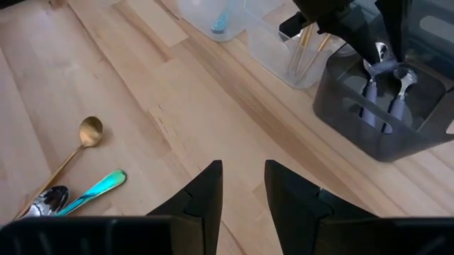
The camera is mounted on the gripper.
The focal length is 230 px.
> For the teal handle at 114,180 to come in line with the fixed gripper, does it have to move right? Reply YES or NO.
YES.
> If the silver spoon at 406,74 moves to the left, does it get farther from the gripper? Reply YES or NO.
NO.
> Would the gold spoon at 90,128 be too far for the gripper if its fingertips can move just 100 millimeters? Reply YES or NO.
YES.
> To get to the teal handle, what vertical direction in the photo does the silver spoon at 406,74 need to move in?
Down.
